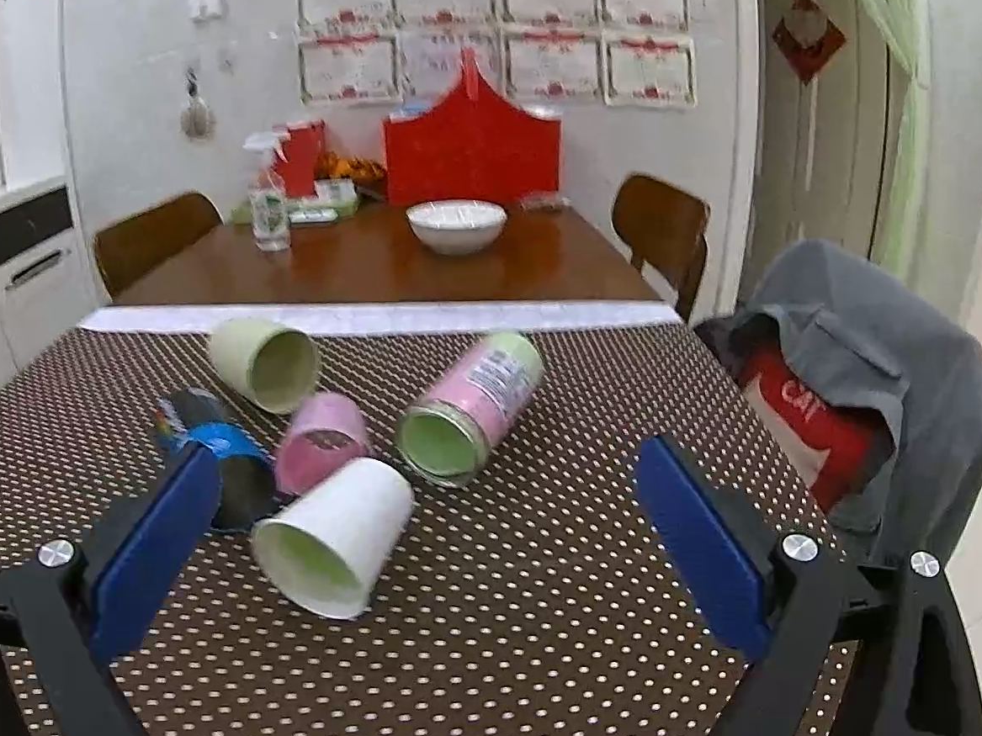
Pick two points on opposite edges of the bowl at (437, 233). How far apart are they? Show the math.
Physical span ~ 15.2 cm
Opposite edges: (411, 227), (503, 227)
Span in the image = 503 - 411 = 92 px
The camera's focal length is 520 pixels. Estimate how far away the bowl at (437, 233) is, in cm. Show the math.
Distance from the camera = focal length * physical span / span in the image = 520 * 15.2 / 92 = 85.9 cm
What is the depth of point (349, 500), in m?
0.28
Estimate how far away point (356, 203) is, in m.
1.20
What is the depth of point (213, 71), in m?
1.29
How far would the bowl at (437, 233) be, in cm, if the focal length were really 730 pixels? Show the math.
Distance from the camera = focal length * physical span / span in the image = 730 * 15.2 / 92 = 120.6 cm
